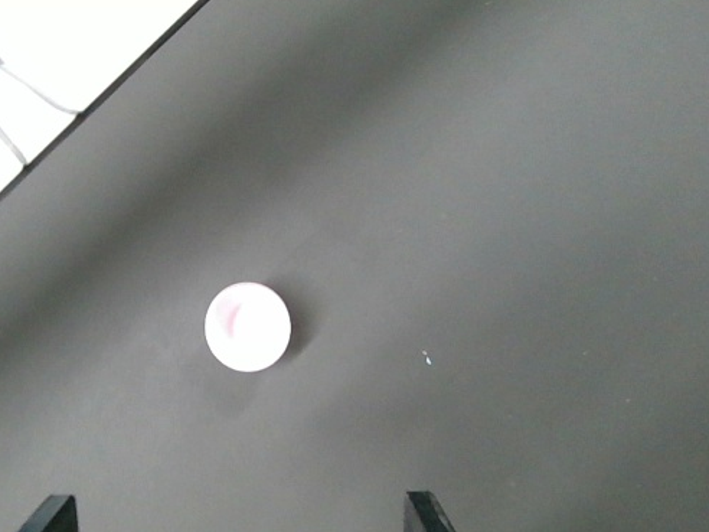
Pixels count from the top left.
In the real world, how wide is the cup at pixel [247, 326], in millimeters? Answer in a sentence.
A grasp on the cup at pixel [247, 326] requires a jaw opening of about 77 mm.
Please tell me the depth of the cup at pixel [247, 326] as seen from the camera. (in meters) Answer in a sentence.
The camera sees the cup at pixel [247, 326] at a depth of 0.535 m.
